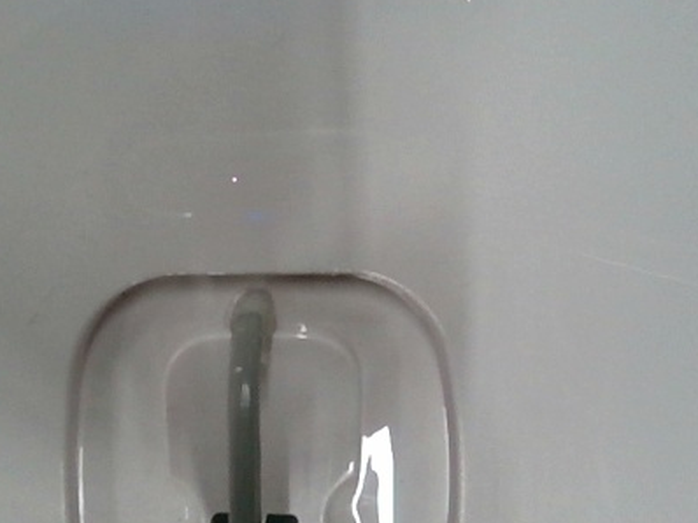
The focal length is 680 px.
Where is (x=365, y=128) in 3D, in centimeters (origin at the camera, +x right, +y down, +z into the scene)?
(0.4, -3.0, 15.9)

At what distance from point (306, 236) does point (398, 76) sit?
42mm

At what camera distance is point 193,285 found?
0.16 m

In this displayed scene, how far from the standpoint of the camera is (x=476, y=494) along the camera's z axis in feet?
0.56

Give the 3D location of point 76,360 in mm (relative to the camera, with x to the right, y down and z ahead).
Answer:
(-68, 25, 163)

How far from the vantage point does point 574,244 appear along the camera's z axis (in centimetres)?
16.6

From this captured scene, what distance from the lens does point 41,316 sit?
0.16m

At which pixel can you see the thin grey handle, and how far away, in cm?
(246, 402), 15.4 cm

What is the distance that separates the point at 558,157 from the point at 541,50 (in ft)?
0.08

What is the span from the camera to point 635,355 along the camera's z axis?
17.0 centimetres

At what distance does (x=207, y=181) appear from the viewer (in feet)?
0.51

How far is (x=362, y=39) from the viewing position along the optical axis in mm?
157

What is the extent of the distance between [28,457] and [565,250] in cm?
14.3

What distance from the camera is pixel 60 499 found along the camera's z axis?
166mm

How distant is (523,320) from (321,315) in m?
0.05
